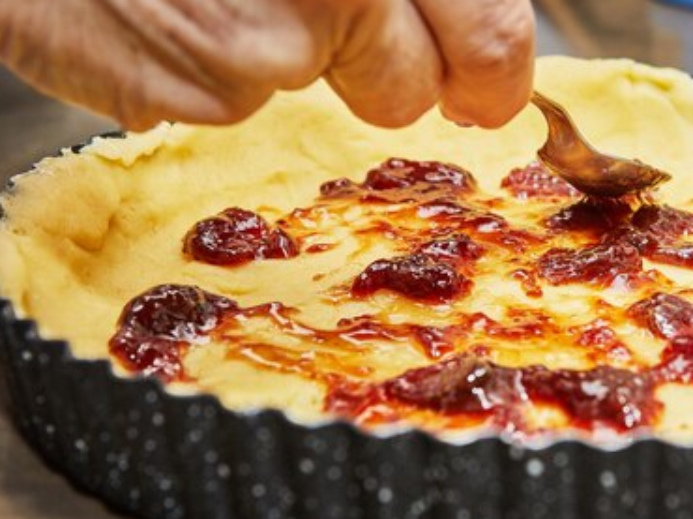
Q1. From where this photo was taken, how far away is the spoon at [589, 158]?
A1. 62.7 cm

